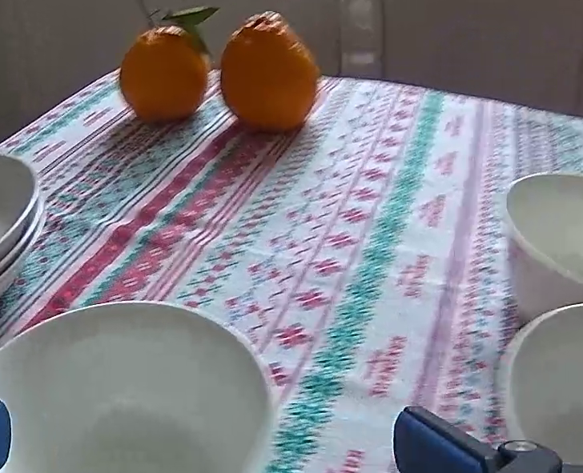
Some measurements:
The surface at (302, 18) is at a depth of 108 cm.
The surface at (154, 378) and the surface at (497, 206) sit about 27 cm from each other.
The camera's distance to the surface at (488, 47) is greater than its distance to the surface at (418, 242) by 66 cm.
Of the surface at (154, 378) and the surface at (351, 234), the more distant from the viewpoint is the surface at (351, 234).
